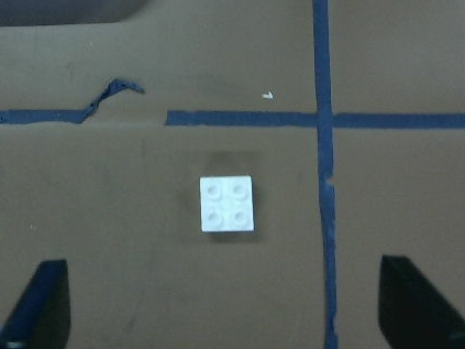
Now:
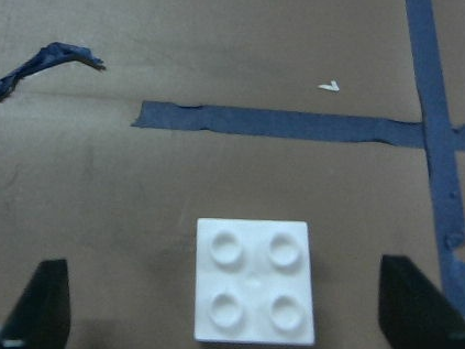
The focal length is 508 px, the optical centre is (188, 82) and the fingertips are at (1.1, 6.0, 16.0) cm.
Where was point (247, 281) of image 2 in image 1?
[223, 205]
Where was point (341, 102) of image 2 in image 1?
[274, 104]
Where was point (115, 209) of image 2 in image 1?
[159, 171]
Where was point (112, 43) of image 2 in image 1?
[147, 76]
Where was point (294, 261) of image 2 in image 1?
[244, 196]
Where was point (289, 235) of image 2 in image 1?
[242, 183]
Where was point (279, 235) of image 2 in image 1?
[237, 184]
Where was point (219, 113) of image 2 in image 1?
[208, 115]
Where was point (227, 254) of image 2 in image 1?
[214, 195]
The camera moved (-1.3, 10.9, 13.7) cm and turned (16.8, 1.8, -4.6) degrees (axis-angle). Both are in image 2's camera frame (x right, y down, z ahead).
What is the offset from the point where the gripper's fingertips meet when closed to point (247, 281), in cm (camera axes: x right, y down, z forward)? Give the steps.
Match in image 1: (223, 205)
Lens distortion: small
Without the rotation = (223, 205) rotated by (-16.8, -1.8, 4.6) degrees = (193, 382)
Parallax in y = 382 - 281 = 101 px
Pixels from centre = 382 - 82 = 300 px
Depth = (focal length · move down - pixels from centre · move ahead) / parallax = (508 · 10.9 - 300 · 13.7) / 101 = (5537.2 - 4110) / 101 = 1427.2 / 101 = 14.1 cm
Right of the camera = (x - centre x) · depth / focal length = (247 - 188) · 14.1 / 508 = 1.6 cm
Down from the camera = (y - centre y) · depth / focal length = (281 - 82) · 14.1 / 508 = 5.5 cm
Offset = (right, down, depth) - fingertips = (1.6, 5.5, 14.1) - (1.1, 6.0, 16.0) = (0.5, -0.5, -1.9) cm
Between the fingers? yes
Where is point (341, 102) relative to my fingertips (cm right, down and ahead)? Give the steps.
Match in image 1: (274, 104)
Lens distortion: small
Without the rotation = (274, 104) rotated by (-16.8, -1.8, 4.6) degrees = (254, 266)
Parallax in y = 266 - 102 = 164 px
Pixels from centre = 266 - 82 = 184 px
Depth = (focal length · move down - pixels from centre · move ahead) / parallax = (508 · 10.9 - 184 · 13.7) / 164 = (5537.2 - 2520.8) / 164 = 3016.4 / 164 = 18.4 cm
Right of the camera = (x - centre x) · depth / focal length = (341 - 188) · 18.4 / 508 = 5.5 cm
Down from the camera = (y - centre y) · depth / focal length = (102 - 82) · 18.4 / 508 = 0.7 cm
Offset = (right, down, depth) - fingertips = (5.5, 0.7, 18.4) - (1.1, 6.0, 16.0) = (4.4, -5.3, 2.4) cm
Between the fingers? no
